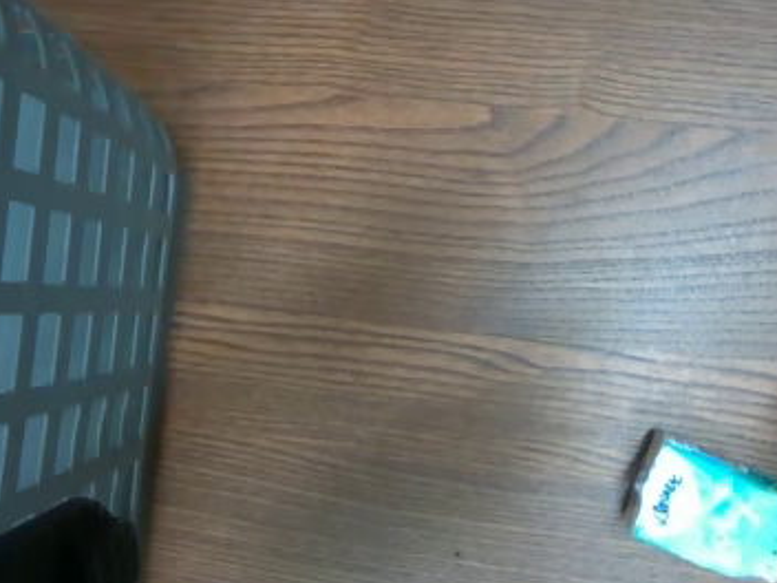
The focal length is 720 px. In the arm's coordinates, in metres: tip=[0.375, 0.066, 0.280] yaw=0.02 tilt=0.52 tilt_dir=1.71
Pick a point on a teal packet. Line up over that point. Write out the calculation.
Teal packet: at (716, 513)
Spot straight below the gripper: (496, 386)
Gap right in the picture ≈ 0.106 m
Gap up in the picture ≈ -0.057 m
Picture right, in the arm's axes = (cos(yaw), sin(yaw)) = (cos(0.02), sin(0.02)) = (1.000, 0.020)
Picture up, in the arm's axes = (-sin(yaw), cos(yaw)) = (-0.020, 1.000)
Move = gap right × picture right + gap up × picture up = 0.106 × (1.000, 0.020) + (-0.057) × (-0.020, 1.000) = (0.107, -0.055) m
Target = tip + move = (0.375, 0.066) + (0.107, -0.055) = (0.482, 0.011) m
Length of the move = √(0.107² + (-0.055)²) = 0.120 m
Lined up before moving (within 0.02 m)? 0.120 ≥ 0.02, so no
